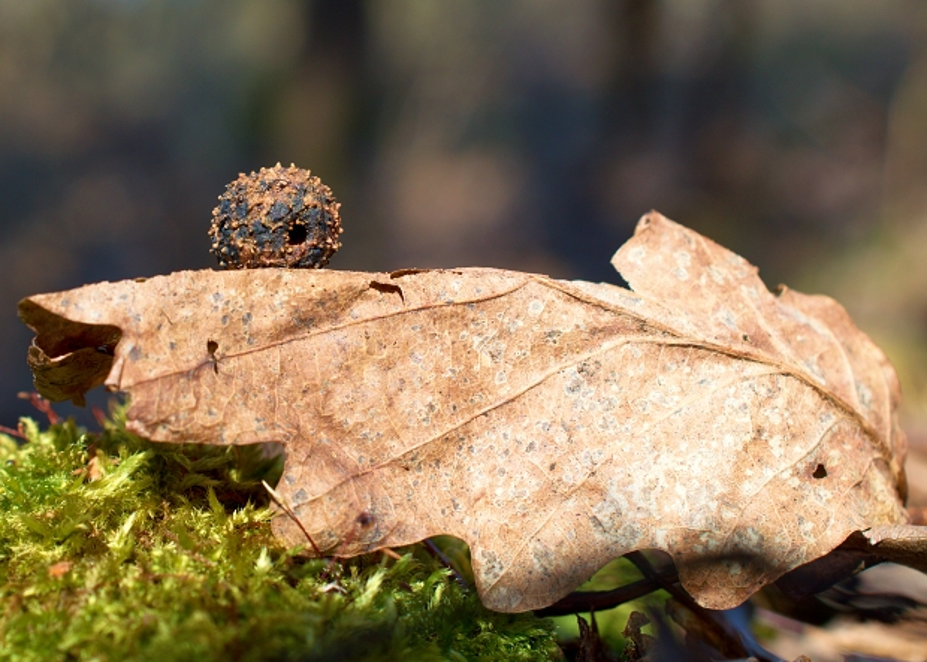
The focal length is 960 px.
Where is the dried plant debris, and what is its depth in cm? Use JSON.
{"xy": [521, 407], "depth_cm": 8.6}
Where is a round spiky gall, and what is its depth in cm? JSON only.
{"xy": [275, 221], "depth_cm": 9.1}
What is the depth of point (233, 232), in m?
0.091
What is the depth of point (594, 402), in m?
0.087
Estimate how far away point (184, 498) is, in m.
0.088
